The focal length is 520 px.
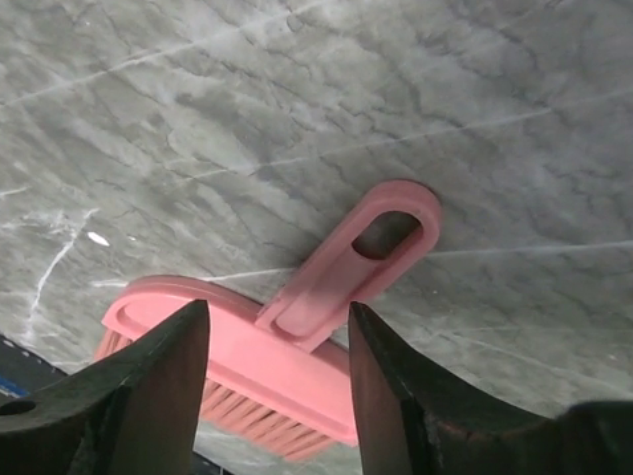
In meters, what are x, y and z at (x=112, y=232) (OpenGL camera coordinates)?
(-0.071, 0.002, -0.178)

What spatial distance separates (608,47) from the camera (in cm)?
9.7

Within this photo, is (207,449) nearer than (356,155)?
No

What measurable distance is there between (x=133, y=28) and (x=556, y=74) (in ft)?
0.300

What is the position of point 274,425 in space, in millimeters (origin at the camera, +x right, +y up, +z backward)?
(-20, -88, -243)

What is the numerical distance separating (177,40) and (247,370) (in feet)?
0.445

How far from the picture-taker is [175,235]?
0.557 feet

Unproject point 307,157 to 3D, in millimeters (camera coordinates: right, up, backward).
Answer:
(-2, 20, -133)

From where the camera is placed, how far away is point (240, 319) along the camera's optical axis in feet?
0.600

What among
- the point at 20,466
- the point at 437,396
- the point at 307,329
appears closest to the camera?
the point at 20,466

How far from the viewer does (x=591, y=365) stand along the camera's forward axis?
0.535ft

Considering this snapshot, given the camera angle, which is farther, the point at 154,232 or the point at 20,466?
the point at 154,232

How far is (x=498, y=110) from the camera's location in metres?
0.112

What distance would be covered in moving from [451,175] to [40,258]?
163mm

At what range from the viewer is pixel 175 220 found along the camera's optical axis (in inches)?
6.46

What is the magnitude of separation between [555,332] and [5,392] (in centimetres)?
32.2

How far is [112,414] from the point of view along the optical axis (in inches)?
2.88

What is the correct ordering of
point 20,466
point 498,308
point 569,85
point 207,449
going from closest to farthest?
point 20,466
point 569,85
point 498,308
point 207,449

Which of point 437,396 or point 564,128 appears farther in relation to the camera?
point 564,128

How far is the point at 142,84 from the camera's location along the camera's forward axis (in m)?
0.129

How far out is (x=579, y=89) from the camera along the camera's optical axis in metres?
0.104

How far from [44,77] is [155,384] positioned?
9.2 centimetres

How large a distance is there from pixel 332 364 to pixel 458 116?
10.8cm
